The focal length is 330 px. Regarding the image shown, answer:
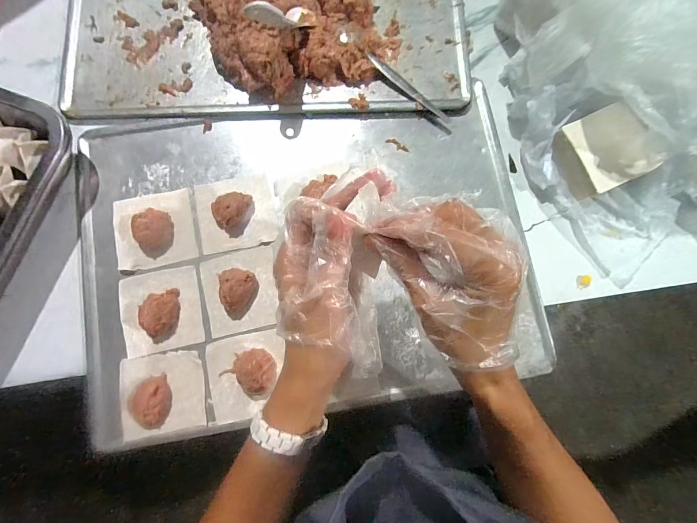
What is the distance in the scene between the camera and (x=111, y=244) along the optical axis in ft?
1.136

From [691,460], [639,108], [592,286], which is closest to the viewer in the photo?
[639,108]

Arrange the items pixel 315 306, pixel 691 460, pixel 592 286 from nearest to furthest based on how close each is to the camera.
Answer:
pixel 315 306
pixel 592 286
pixel 691 460

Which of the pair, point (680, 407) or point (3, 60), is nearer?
point (3, 60)

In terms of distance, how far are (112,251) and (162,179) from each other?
0.300 ft

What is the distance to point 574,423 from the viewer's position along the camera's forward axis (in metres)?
1.014

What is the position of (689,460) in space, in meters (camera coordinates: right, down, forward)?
(1.051, 0.612, 1.024)

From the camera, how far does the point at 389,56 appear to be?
0.379m

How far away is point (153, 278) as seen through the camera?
1.125ft

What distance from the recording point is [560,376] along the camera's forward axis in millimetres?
1038

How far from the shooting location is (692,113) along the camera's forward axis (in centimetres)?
28.6

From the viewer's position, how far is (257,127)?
36.4 cm

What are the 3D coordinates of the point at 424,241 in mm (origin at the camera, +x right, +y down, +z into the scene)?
(42, -11, 183)

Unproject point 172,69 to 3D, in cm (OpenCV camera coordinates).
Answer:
(-19.7, -21.5, 37.2)

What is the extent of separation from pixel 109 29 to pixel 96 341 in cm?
34.6

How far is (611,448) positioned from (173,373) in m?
1.264

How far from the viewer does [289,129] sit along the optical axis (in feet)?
1.203

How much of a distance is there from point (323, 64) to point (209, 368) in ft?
1.102

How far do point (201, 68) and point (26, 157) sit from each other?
7.67 inches

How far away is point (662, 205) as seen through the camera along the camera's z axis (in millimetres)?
359

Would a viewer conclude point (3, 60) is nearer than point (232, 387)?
No

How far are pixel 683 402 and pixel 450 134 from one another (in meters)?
1.333

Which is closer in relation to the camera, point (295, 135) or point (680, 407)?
point (295, 135)
